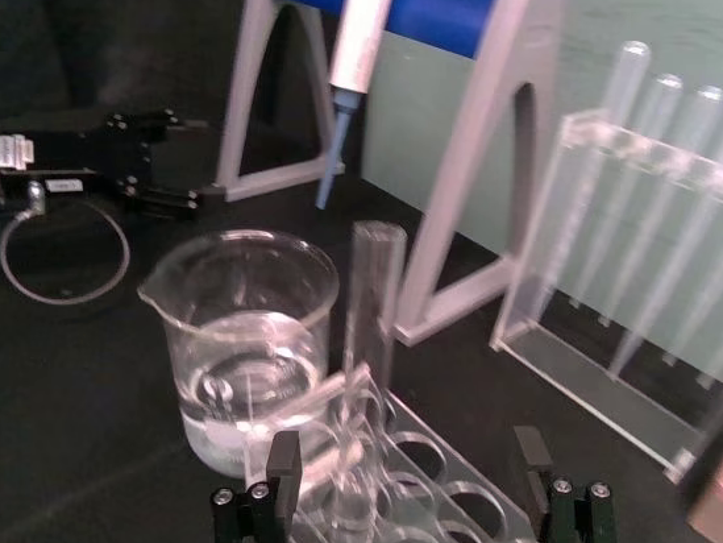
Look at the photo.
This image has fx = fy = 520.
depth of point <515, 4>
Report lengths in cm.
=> 30.6 cm
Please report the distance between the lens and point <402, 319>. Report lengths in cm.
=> 41.4 cm
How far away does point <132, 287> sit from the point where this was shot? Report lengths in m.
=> 0.442 m
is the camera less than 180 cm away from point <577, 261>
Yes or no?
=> yes
